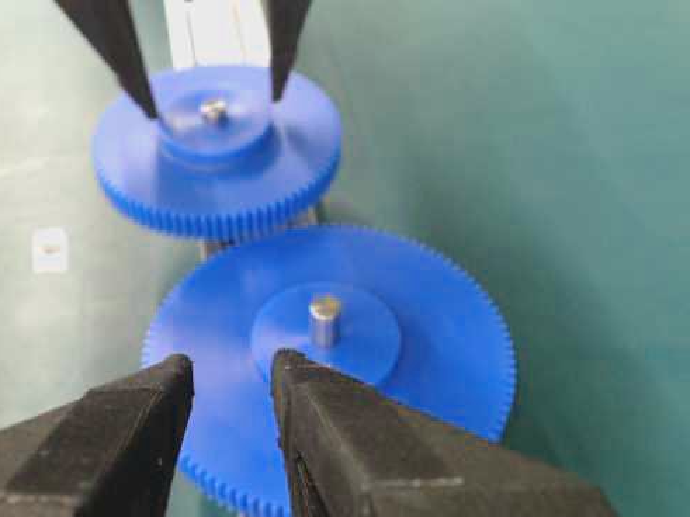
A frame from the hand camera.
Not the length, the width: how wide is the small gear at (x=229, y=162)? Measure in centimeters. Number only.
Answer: 11.2
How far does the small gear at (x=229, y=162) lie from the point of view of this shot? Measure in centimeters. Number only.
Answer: 40.3
